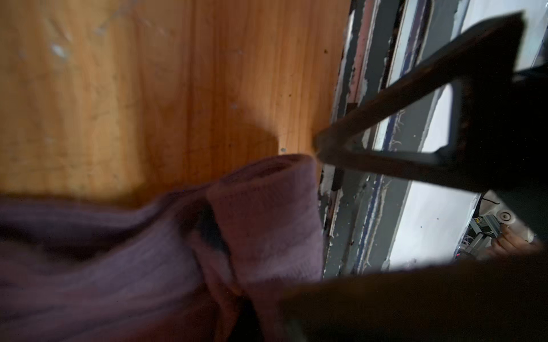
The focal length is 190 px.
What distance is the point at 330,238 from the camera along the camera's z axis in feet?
0.46

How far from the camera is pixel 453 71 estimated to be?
0.07 m

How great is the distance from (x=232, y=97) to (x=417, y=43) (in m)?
0.13

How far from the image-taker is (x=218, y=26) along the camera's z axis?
0.200 ft

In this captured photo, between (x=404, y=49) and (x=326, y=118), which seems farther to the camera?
(x=404, y=49)

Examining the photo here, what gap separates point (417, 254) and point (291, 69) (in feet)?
1.02

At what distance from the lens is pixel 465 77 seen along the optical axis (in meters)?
0.07

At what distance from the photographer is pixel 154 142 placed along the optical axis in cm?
6.0

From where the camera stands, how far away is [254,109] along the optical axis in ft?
0.25

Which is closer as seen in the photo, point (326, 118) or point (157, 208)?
point (157, 208)

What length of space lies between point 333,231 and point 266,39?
0.393 ft

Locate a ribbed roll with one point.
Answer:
(261, 213)

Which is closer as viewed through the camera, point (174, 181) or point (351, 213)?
point (174, 181)

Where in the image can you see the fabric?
[266, 311]

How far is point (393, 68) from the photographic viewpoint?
0.405ft

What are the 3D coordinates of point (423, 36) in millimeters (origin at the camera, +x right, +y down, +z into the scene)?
(97, -81, 128)

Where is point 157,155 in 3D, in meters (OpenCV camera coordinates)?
(-0.039, -0.003, 0.062)

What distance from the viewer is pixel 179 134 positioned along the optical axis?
64 mm

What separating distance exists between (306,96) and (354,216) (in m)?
0.10
